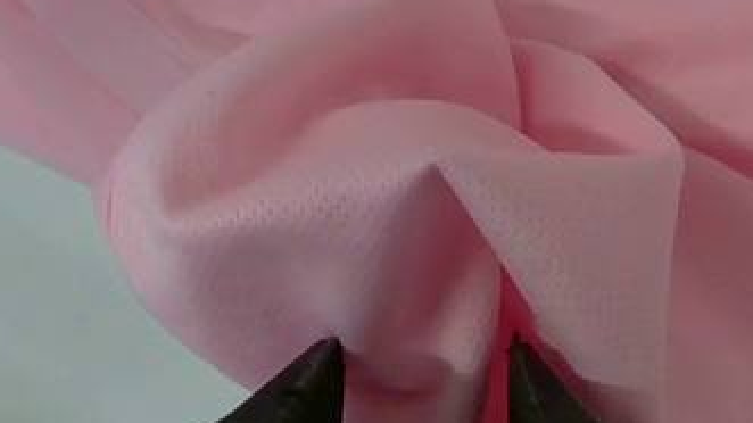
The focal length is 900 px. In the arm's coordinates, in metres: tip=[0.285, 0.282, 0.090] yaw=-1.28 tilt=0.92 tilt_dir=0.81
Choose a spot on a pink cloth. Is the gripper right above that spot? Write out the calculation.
Pink cloth: pixel (706, 51)
Going straight down, the gripper lands at: (421, 362)
Gap right in the image ≈ 0.024 m
Gap up in the image ≈ 0.056 m
Image right, in the arm's axes = (cos(yaw), sin(yaw)) = (cos(-1.28), sin(-1.28)) = (0.287, -0.958)
Image up, in the arm's axes = (-sin(yaw), cos(yaw)) = (0.958, 0.287)
Move = gap right · image right + gap up · image up = 0.024 · (0.287, -0.958) + 0.056 · (0.958, 0.287) = (0.061, -0.007) m
Goal = tip + move = (0.285, 0.282) + (0.061, -0.007) = (0.346, 0.275) m
Distance to move = √(0.061² + (-0.007)²) = 0.061 m
Lined up (within 0.02 m)? 0.061 ≥ 0.02, so no
